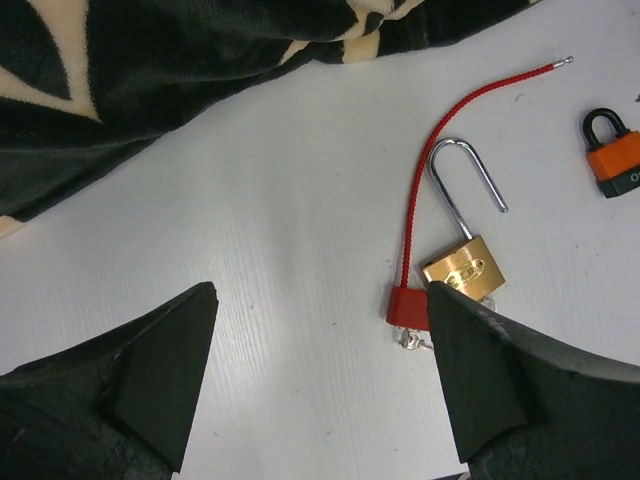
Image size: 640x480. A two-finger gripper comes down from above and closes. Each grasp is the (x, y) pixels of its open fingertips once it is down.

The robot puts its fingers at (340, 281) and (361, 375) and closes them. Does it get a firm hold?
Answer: No

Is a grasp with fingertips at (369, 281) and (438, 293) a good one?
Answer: Yes

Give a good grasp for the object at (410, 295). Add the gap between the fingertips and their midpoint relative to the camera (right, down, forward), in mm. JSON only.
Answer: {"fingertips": [[390, 243], [410, 337]], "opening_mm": 79, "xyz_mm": [60, 42, 317]}

